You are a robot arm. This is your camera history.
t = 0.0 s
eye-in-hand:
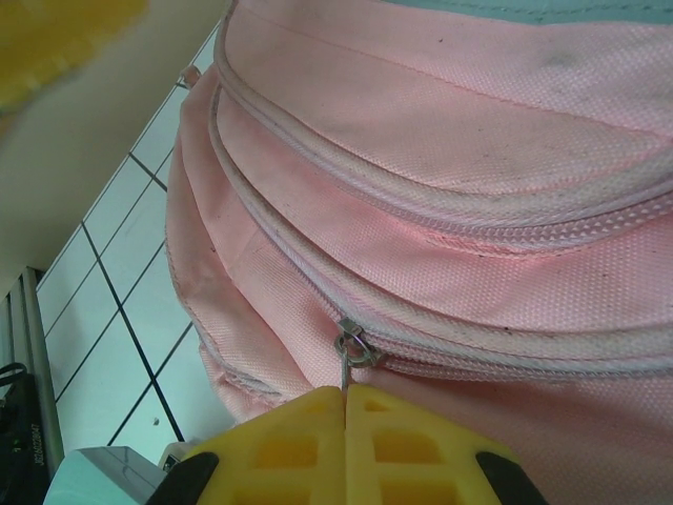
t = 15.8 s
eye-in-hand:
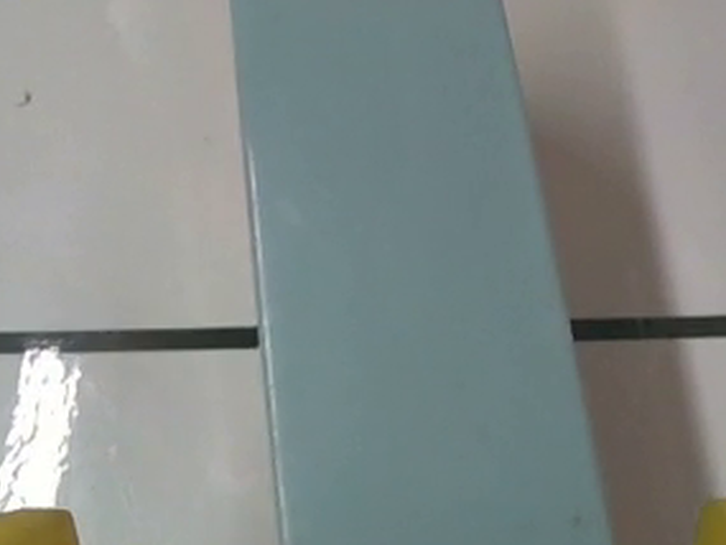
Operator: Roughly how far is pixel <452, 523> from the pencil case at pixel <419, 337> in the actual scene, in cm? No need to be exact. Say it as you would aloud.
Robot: Two centimetres
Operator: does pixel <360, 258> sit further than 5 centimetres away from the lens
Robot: Yes
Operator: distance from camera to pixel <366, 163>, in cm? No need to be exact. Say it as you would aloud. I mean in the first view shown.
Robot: Eleven centimetres
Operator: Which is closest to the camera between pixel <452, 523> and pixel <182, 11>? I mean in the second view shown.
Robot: Pixel <452, 523>
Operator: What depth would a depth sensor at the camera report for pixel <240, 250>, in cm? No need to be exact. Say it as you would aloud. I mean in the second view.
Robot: Seventeen centimetres
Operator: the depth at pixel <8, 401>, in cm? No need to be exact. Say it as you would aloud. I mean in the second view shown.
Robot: Sixteen centimetres
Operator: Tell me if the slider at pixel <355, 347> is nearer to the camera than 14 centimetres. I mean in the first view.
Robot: Yes
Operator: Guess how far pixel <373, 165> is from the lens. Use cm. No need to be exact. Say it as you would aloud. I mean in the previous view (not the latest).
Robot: Eleven centimetres
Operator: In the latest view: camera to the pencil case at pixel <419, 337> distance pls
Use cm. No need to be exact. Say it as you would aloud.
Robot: Ten centimetres
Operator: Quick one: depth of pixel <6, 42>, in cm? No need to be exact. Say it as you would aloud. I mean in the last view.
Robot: Twenty centimetres
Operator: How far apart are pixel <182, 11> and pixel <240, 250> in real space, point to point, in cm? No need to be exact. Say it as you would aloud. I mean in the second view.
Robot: Six centimetres
